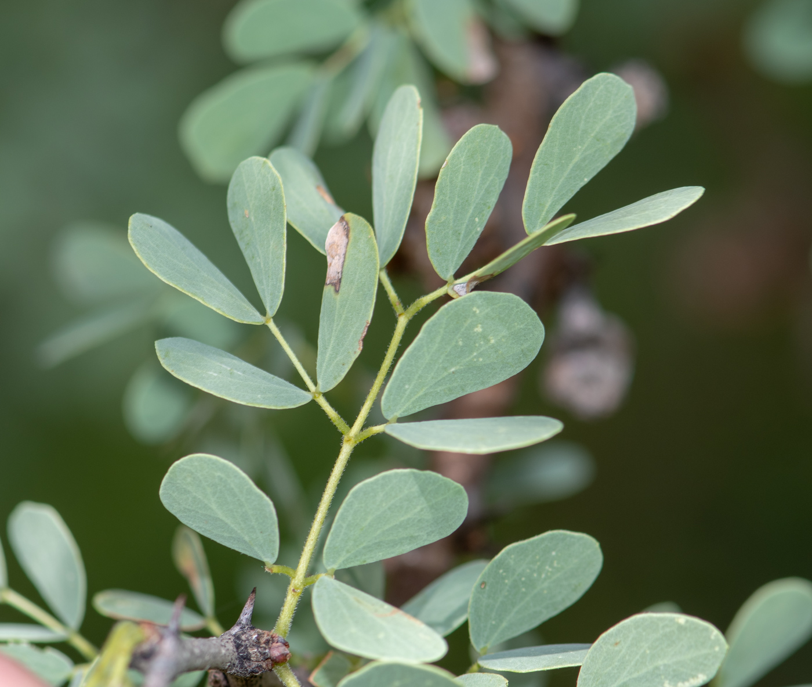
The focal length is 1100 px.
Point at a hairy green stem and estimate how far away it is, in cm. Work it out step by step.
Location: (336, 475)
Edges: (274, 671), (443, 287)
Span in the image = √((443 − 274)² + (671 − 287)²) = 420 px
Real span ≈ 3.3 cm
Distance from the camera = focal length × real span / span in the image = 1100 × 3.3 / 420 = 8.6 cm
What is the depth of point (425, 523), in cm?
8.6
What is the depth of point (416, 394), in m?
0.088
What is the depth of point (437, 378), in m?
0.087
